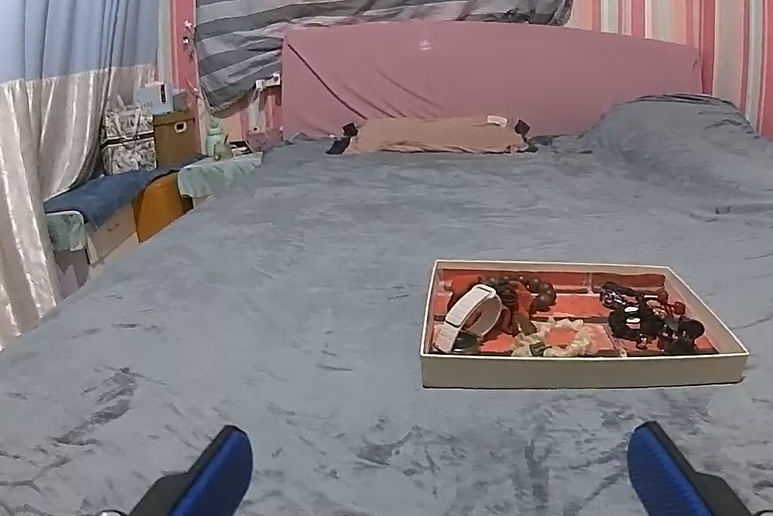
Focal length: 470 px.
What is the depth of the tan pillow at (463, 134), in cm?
192.1
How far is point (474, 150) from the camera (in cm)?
169.0
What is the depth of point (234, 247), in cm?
76.0
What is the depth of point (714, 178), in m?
1.00
